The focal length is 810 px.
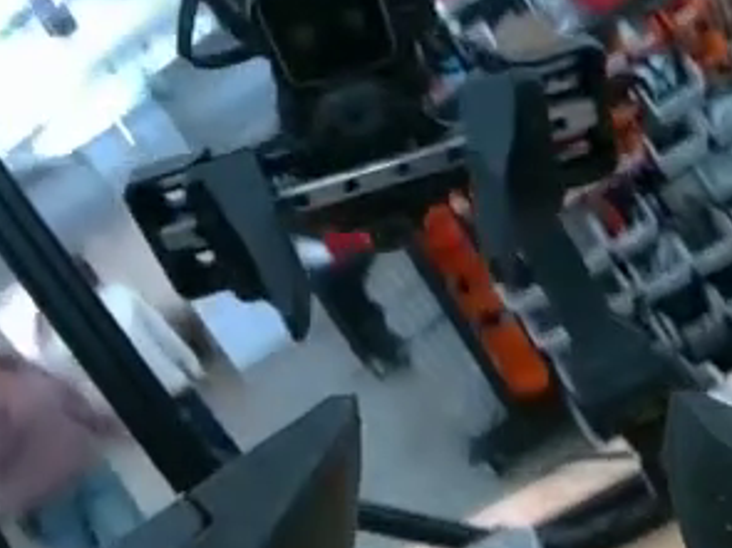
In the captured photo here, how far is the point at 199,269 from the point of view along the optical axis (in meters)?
0.325

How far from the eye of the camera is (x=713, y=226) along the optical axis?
2.203 metres

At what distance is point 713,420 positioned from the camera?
90 millimetres

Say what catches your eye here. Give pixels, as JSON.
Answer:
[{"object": "person", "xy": [11, 432]}]

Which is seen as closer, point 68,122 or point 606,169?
point 606,169

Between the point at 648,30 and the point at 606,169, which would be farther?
the point at 648,30

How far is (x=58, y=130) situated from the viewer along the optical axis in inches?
171.92

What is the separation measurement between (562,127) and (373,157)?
7.4 cm

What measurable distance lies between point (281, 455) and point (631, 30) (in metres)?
2.256

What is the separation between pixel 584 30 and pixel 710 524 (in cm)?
226.0

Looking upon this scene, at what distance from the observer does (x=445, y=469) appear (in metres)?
3.011

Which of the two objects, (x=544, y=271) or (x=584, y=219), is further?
(x=584, y=219)

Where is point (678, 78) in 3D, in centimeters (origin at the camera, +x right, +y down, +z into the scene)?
(84.1, -52.6, 209.1)

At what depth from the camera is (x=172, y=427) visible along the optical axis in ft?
2.266

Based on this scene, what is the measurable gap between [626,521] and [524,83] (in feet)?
1.675

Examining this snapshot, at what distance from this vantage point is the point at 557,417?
2.749m

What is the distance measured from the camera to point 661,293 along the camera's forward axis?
222.0cm

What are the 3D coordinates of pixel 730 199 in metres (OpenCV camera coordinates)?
(1.021, -0.208, 2.160)
